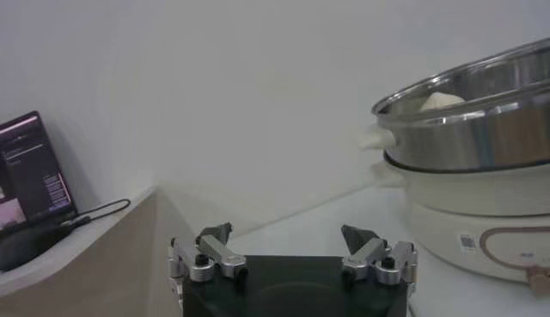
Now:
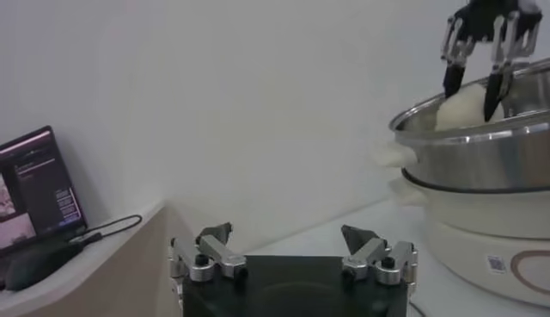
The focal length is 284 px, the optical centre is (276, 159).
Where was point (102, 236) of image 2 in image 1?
[91, 219]
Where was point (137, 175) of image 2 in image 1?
[127, 160]
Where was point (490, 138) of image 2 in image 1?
[464, 118]
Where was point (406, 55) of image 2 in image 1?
[394, 41]
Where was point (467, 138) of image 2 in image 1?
[444, 119]
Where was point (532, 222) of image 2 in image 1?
[501, 201]
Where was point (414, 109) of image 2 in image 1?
[398, 95]
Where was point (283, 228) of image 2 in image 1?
[271, 213]
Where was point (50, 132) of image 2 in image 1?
[37, 117]
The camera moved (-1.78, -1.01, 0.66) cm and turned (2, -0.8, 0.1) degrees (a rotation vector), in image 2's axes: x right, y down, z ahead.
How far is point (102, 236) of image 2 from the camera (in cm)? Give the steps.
Same point in image 1: (91, 219)
Lens distortion: small
Corrected for the turn = (91, 219) rotated by (-2, 0.8, -0.1) degrees = (95, 229)
Parallax in x = 95 - 102 = -7 px, too small to triangulate
Depth by eye ≈ 52.3 cm
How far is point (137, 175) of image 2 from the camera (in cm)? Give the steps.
Same point in image 1: (127, 160)
Lens distortion: small
Corrected for the turn = (127, 160) rotated by (-2, 0.8, -0.1) degrees = (132, 170)
Parallax in x = 132 - 137 = -5 px, too small to triangulate
Depth by eye ≈ 67.8 cm
